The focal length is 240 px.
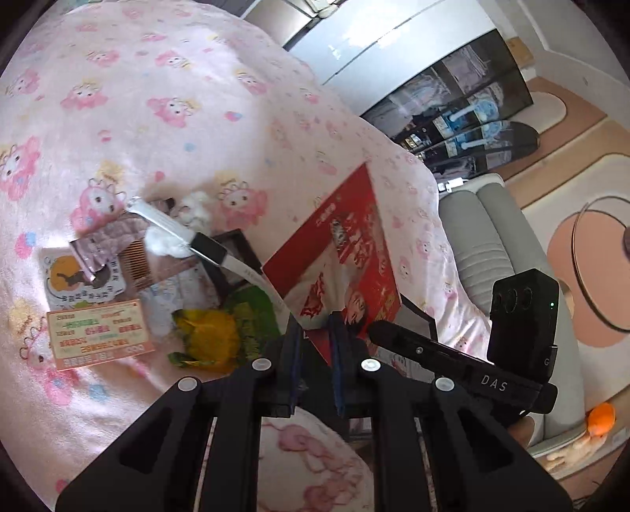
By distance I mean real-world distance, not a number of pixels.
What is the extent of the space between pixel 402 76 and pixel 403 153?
82.9 centimetres

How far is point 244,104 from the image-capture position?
386 millimetres

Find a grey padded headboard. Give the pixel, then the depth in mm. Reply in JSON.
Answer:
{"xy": [484, 244], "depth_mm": 1016}

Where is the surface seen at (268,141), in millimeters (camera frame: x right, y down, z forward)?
(-82, -214, 403)

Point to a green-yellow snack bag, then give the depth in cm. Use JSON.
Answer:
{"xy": [220, 327], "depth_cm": 22.9}

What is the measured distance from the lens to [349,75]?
136.7cm

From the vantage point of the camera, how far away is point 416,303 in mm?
638

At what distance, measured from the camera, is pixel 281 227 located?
372 millimetres

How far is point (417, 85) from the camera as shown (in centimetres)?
136.6

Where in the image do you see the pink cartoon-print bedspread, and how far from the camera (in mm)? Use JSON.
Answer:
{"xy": [157, 99], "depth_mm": 269}

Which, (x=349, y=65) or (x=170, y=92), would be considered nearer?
(x=170, y=92)

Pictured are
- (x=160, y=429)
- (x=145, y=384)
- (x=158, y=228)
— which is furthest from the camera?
(x=158, y=228)

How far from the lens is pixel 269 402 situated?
65 millimetres

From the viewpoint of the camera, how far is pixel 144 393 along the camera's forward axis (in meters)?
0.156

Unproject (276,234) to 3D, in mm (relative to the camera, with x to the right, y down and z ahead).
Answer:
(-55, -35, 359)

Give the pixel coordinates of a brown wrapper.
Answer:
(102, 244)

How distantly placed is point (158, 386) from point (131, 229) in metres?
0.161

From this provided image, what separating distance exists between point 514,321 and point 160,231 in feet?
1.152

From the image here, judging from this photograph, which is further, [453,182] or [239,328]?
[453,182]

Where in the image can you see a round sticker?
[75, 276]

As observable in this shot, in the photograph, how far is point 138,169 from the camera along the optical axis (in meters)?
0.224

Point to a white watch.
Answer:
(204,244)

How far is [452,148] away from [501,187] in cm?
72.8
